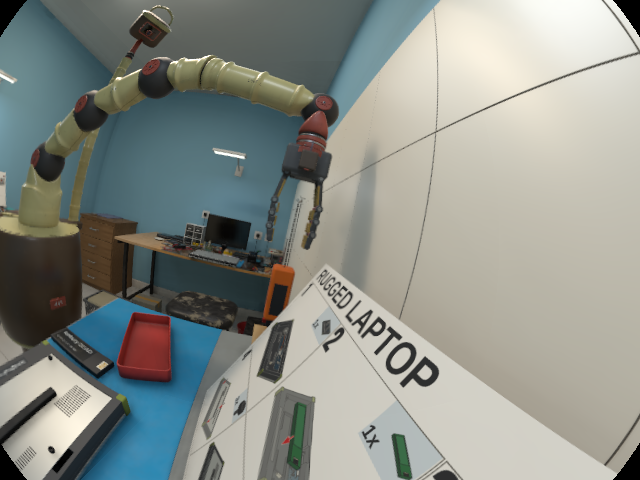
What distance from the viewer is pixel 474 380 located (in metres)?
0.064

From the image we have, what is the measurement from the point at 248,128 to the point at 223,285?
5.897 feet

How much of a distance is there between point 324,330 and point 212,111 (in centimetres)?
283.9

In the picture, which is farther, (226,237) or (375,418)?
(226,237)

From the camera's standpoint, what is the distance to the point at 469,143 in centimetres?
17.5

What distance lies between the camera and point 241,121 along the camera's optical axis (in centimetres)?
226.3

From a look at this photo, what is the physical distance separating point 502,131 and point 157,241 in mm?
2258

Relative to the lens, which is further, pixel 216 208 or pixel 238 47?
pixel 216 208

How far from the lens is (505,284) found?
0.121 metres

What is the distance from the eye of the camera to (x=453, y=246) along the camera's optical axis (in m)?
0.184

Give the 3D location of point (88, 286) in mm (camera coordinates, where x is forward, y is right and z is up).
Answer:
(1593, -2623, -527)

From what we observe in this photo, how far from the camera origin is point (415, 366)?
93 millimetres

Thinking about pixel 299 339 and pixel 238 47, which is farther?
pixel 238 47

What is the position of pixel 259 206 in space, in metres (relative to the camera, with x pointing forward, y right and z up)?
(2.394, -0.654, 0.362)

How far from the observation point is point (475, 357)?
0.127 meters

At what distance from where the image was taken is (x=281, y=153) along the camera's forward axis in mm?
2391

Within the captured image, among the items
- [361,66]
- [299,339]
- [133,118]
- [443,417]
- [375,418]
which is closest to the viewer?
[443,417]

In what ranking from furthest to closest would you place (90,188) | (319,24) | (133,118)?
(133,118) → (90,188) → (319,24)

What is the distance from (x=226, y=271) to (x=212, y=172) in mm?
1111

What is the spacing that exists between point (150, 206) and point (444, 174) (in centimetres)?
286.1

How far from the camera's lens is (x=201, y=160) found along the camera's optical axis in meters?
2.215

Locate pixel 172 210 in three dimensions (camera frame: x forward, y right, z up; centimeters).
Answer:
(219.3, -166.4, 33.3)

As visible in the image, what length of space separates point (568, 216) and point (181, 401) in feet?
1.596
